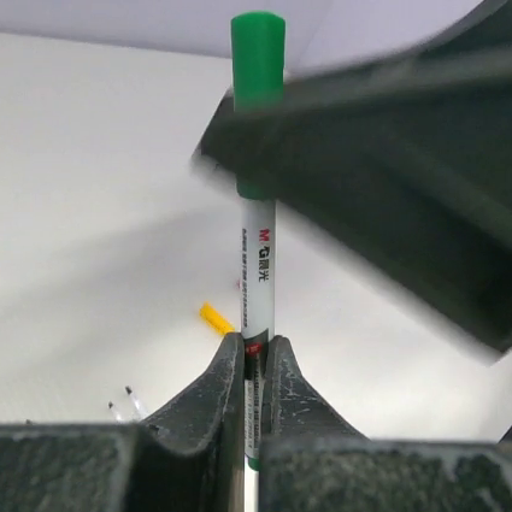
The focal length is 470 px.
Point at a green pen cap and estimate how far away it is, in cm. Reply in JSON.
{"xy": [257, 60], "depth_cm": 10.3}
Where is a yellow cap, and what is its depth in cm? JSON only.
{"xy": [216, 317], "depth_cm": 44.8}
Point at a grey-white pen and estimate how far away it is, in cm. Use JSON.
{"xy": [257, 277], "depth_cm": 12.8}
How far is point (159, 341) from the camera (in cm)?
41.1
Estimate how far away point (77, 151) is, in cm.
49.3
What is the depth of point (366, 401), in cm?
48.9
